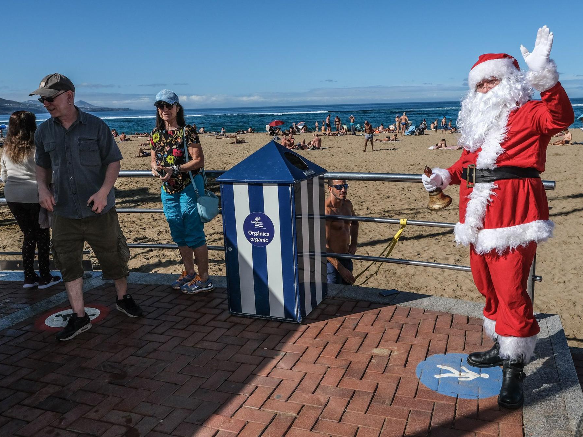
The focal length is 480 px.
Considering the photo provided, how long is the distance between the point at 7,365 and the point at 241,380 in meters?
1.72

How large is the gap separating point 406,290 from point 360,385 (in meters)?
4.19

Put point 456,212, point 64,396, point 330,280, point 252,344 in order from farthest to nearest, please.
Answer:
1. point 456,212
2. point 330,280
3. point 252,344
4. point 64,396

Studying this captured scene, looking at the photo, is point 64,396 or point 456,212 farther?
point 456,212

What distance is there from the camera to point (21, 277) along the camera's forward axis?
5.33 m

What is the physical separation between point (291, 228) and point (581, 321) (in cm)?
428

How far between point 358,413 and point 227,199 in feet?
6.11

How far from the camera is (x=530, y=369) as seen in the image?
312 centimetres

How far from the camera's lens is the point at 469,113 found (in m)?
2.96

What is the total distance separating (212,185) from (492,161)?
11.2 meters

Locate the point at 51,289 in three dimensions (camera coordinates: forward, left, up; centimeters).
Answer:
(492, 245, -73)

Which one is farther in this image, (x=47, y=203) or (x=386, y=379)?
(x=47, y=203)

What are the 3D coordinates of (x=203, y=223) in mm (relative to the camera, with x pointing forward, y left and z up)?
(4436, 810, -44)

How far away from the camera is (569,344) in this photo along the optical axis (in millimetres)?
5268

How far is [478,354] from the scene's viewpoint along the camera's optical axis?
318 centimetres

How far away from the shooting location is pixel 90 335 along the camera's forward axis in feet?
12.6

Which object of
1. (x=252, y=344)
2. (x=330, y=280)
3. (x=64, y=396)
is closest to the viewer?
(x=64, y=396)

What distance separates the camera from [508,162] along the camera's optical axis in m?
2.75

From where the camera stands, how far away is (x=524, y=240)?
2.71m

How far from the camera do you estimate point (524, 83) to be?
2.76 m

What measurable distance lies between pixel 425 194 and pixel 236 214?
9.67 m

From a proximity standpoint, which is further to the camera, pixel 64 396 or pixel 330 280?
pixel 330 280

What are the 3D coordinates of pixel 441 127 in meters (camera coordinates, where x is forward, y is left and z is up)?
(41.66, -12.90, 7.84)
